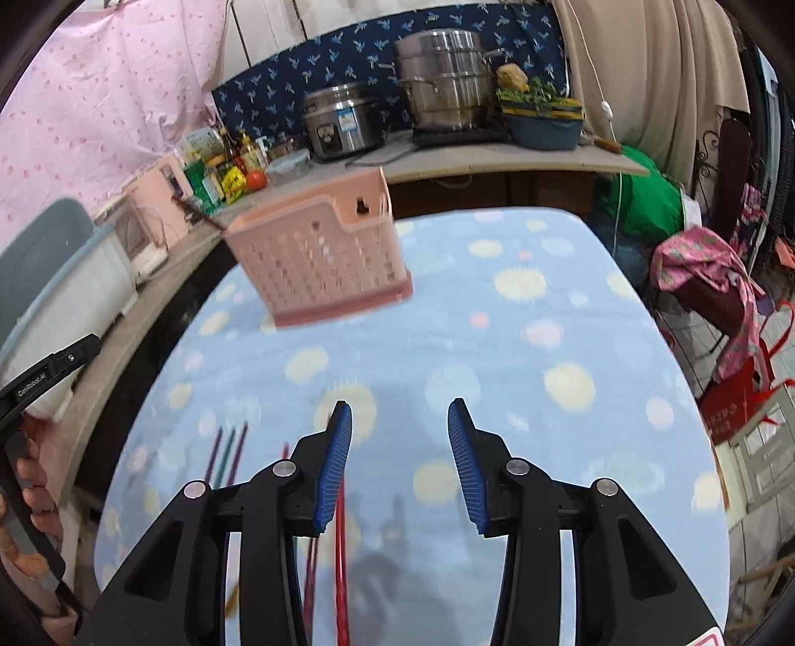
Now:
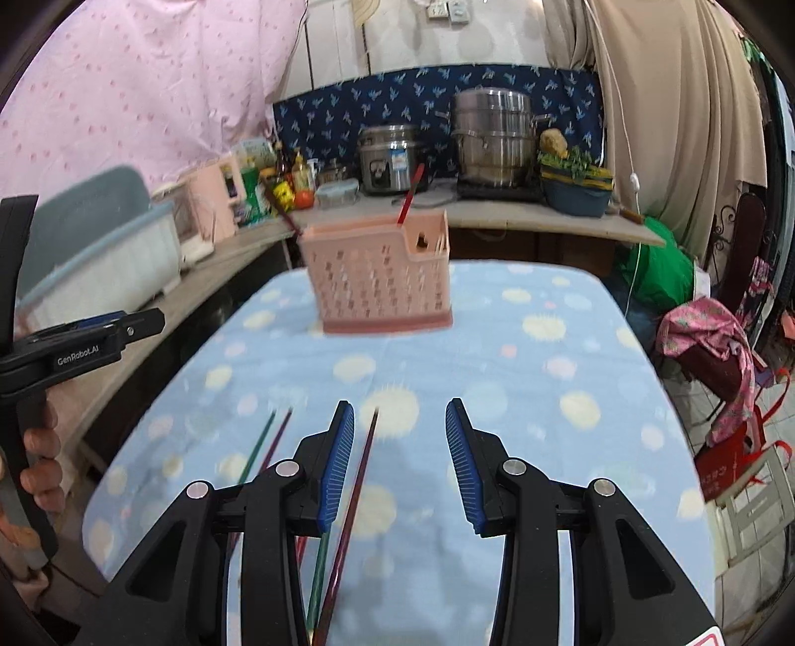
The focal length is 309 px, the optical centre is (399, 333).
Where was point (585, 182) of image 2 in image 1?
[551, 114]
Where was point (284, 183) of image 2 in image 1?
[235, 168]
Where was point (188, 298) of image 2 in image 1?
[145, 314]
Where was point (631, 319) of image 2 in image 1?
[620, 255]
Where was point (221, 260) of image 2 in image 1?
[175, 264]
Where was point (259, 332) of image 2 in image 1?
[215, 337]
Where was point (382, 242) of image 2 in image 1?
[310, 218]
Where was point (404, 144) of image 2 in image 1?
[350, 103]
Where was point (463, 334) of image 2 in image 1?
[425, 305]
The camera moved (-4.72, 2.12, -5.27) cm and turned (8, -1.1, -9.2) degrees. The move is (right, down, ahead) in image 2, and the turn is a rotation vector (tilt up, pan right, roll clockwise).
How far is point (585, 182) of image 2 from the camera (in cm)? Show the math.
Match in image 1: (551, 114)
Lens distortion: too large to triangulate
Depth by eye ~ 64.6 cm
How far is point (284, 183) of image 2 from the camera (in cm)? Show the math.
Match in image 1: (235, 168)
Lens distortion: too large to triangulate
Depth by eye ~ 106.0 cm
